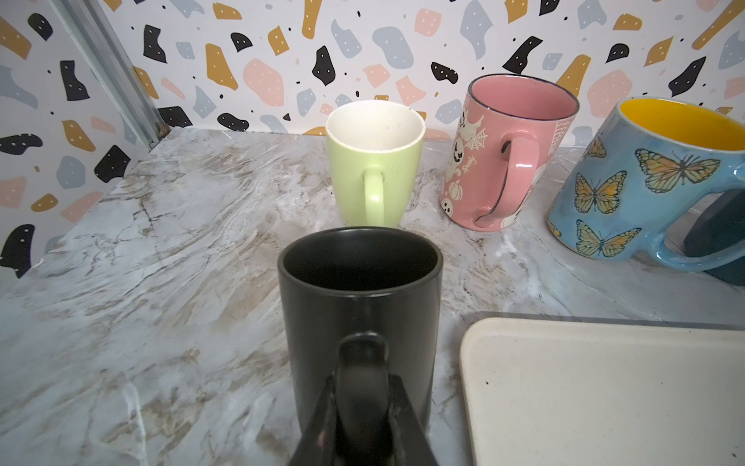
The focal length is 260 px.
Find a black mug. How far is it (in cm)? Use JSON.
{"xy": [337, 327], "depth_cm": 9.7}
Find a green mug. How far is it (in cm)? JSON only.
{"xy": [373, 130], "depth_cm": 24.8}
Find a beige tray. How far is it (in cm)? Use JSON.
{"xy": [580, 393], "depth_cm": 18.4}
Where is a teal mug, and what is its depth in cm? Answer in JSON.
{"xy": [663, 154], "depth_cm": 18.4}
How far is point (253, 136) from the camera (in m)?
0.400
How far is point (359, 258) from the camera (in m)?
0.155
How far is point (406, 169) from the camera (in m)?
0.208
